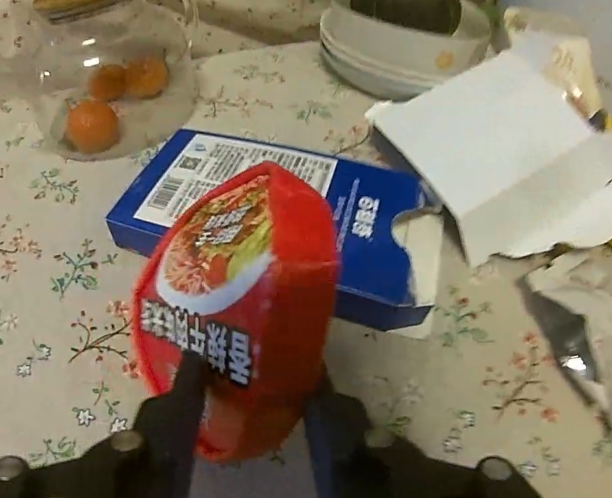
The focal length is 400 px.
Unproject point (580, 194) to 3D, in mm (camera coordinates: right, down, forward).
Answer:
(174, -35, 205)

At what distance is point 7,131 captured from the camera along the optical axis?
0.935 ft

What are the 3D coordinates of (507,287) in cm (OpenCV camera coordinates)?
(12.3, 2.2, 21.9)

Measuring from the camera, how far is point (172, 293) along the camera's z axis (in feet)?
0.418

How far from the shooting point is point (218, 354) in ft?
0.359

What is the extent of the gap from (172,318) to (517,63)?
275 mm

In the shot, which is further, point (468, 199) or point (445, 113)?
point (445, 113)

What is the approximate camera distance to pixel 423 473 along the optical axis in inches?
2.73

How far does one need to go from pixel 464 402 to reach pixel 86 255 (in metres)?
0.222

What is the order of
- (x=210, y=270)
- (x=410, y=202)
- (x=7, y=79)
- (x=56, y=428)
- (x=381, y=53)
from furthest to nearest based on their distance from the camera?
(x=7, y=79)
(x=381, y=53)
(x=410, y=202)
(x=56, y=428)
(x=210, y=270)

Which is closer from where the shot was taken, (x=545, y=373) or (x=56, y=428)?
(x=56, y=428)

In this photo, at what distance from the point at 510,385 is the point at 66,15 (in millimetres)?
346

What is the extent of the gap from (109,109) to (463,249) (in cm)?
25.9

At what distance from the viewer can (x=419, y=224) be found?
0.246 metres

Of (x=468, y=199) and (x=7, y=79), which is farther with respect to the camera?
(x=7, y=79)

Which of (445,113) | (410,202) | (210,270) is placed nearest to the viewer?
(210,270)

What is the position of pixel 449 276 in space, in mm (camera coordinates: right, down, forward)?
(84, 15, 221)

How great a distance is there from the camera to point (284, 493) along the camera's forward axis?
144 millimetres

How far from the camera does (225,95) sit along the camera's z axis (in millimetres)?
326

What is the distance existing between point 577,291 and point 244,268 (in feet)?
0.639

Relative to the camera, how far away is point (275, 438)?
11.3 cm

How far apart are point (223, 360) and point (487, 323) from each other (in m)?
0.157

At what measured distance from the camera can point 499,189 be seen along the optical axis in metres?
0.214
